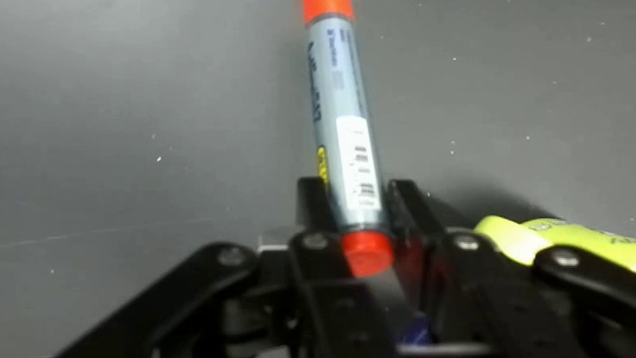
Q1. The marker near [341, 86] closer than pixel [9, 195]?
A1. yes

Q2. Tell me whether pixel [29, 216] is closer to the camera than pixel [363, 250].
A2. no

Q3. what depth is pixel [109, 236] at
Round it.
A3. Approximately 0.32 m.

Q4. what depth is pixel [603, 328] at
Round it.
A4. Roughly 0.12 m from the viewpoint.

Q5. What's the distance from my viewpoint to pixel [490, 197]? Round it.
A5. Maybe 0.37 m.

Q6. Determine the distance from the marker near [341, 86] to pixel [363, 250]. Round it.
A6. Around 0.05 m.

Q7. If I'm looking through this camera, how far away is pixel [236, 240]? Round it.
A7. Roughly 0.34 m from the viewpoint.

